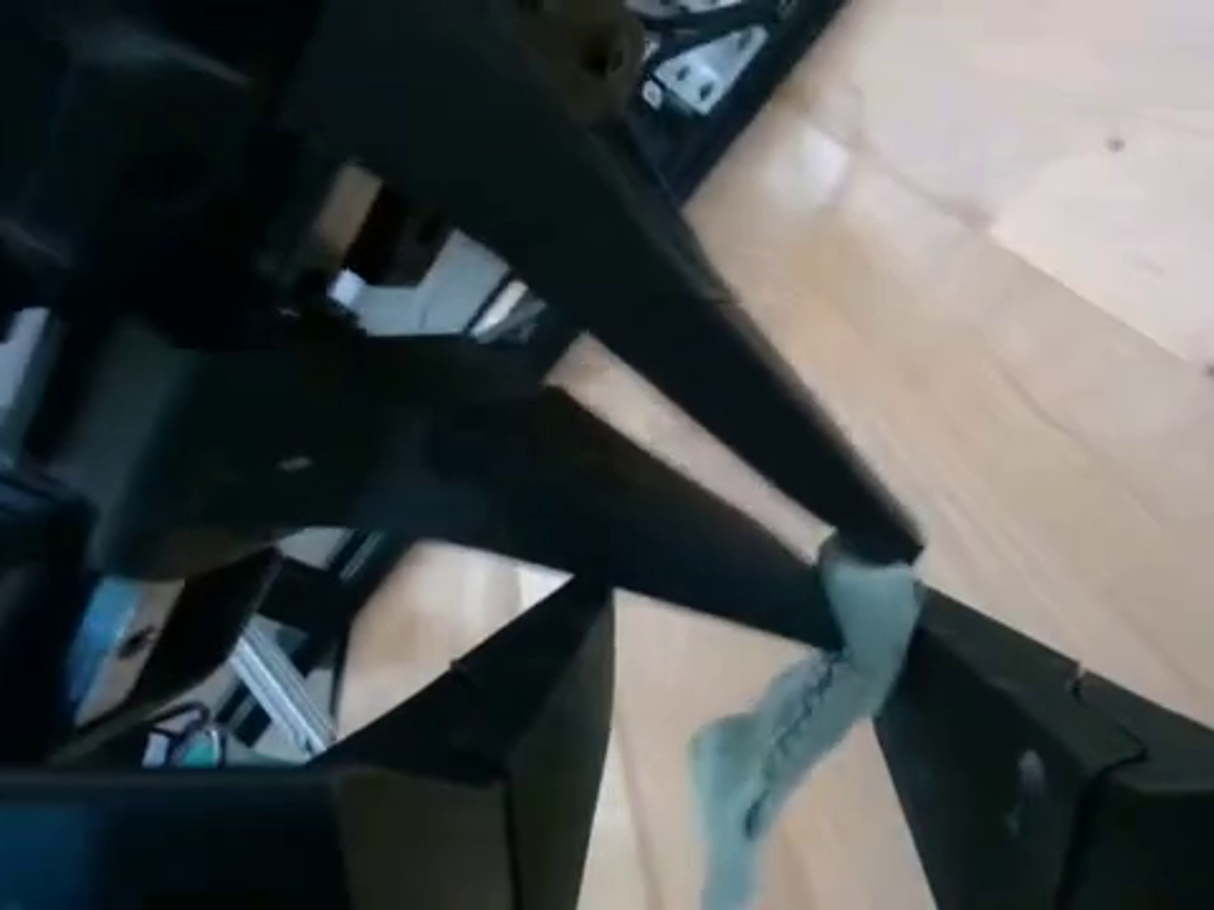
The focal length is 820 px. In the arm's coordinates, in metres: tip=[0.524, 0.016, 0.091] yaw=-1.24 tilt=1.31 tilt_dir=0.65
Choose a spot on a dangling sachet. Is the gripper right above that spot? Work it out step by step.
Dangling sachet: pixel (815, 683)
Going straight down, the gripper lands at: (732, 598)
Gap right in the image ~ 0.012 m
Gap up in the image ~ -0.019 m
Image right, in the arm's axes = (cos(yaw), sin(yaw)) = (cos(-1.24), sin(-1.24)) = (0.325, -0.946)
Image up, in the arm's axes = (-sin(yaw), cos(yaw)) = (0.946, 0.325)
Move = gap right * image right + gap up * image up = 0.012 * (0.325, -0.946) + (-0.019) * (0.946, 0.325) = (-0.014, -0.018) m
New position = tip + move = (0.524, 0.016) + (-0.014, -0.018) = (0.510, -0.002) m
Length of the move = sqrt((-0.014)**2 + (-0.018)**2) = 0.023 m
Lined up (within 0.02 m)? 0.023 >= 0.02, so no
